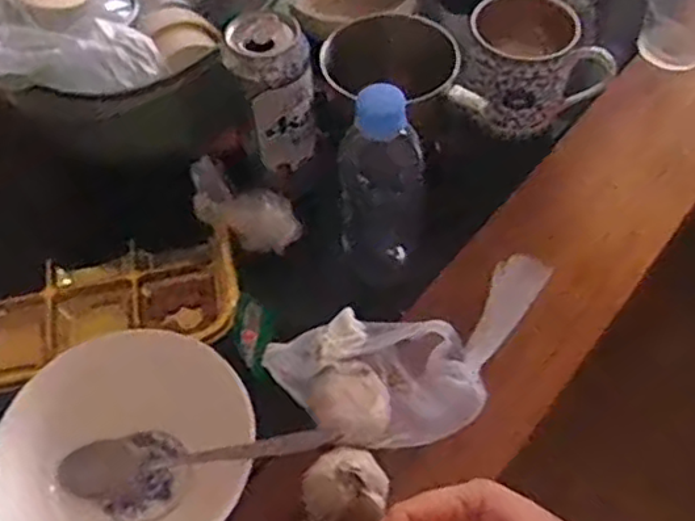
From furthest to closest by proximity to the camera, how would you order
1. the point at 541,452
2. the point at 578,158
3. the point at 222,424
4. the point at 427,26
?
the point at 541,452
the point at 578,158
the point at 427,26
the point at 222,424

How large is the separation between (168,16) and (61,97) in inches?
4.56

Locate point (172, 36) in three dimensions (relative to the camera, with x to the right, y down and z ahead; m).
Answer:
(-0.146, -0.188, 0.633)

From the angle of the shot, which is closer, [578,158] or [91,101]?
[91,101]

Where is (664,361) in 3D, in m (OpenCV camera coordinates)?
(0.382, 0.120, 0.938)

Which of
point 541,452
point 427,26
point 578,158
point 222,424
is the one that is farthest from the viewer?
point 541,452

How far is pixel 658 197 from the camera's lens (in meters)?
0.767

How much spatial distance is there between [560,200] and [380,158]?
14.08 inches

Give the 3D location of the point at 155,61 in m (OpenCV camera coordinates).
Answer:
(-0.151, -0.158, 0.598)

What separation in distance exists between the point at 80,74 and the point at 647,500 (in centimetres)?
80.4

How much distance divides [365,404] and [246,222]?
0.180 metres

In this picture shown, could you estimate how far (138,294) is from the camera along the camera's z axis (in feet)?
1.994

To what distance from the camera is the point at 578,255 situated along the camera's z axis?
0.833 m

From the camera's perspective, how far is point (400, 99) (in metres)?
0.496

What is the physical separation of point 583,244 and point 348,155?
38.9 centimetres

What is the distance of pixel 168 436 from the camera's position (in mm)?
544

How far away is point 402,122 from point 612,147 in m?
0.347

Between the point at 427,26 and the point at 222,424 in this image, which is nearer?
the point at 222,424

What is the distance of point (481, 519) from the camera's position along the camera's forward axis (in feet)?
1.232

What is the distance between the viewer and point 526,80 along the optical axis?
2.106 ft

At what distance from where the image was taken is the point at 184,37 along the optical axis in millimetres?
633

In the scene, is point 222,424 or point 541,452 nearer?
point 222,424

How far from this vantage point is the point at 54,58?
1.873ft
